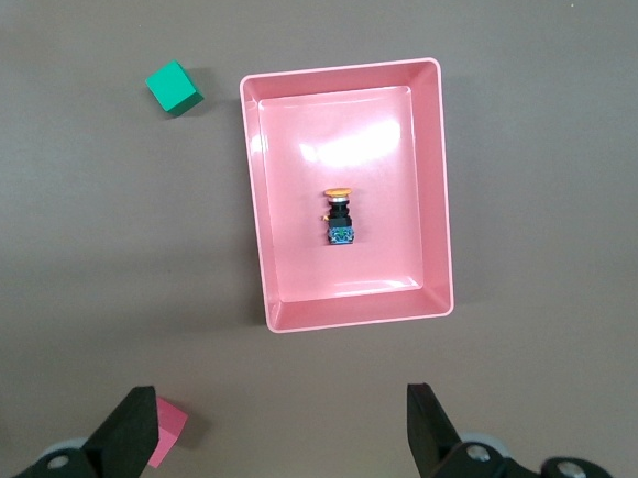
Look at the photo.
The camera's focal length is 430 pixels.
Prompt: Checking: how far is pixel [19, 239] from pixel [151, 312] (cm)?
Response: About 22.1 cm.

Prompt: What distance separates pixel [70, 275] from the camera (cm)?
Response: Looks like 62.5 cm.

Prompt: what is distance of pixel [0, 154] to the camera
(Unit: cm)
Response: The camera is 59.5 cm from pixel [0, 154].

Prompt: Tell me how far into the scene pixel [340, 447] sits, measured from the camera. (Unit: cm)
Response: 68.0 cm from the camera.

